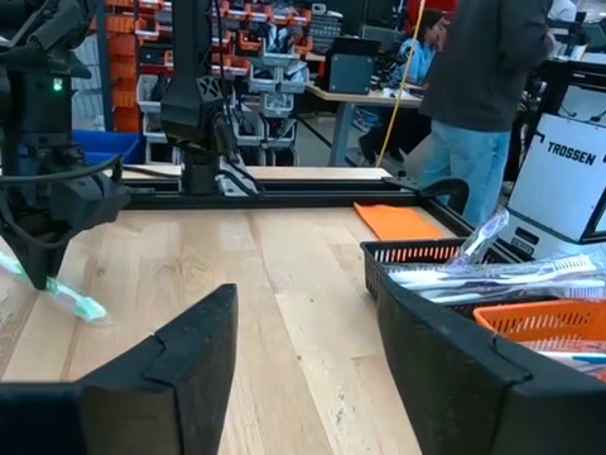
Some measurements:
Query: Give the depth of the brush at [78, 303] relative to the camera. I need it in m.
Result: 0.363
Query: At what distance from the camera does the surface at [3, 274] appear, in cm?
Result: 39.4
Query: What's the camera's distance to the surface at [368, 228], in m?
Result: 0.602
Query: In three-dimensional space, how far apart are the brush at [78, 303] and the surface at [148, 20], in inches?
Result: 76.7
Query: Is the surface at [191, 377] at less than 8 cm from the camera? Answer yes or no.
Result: Yes.
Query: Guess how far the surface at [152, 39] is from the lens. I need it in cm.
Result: 191.5
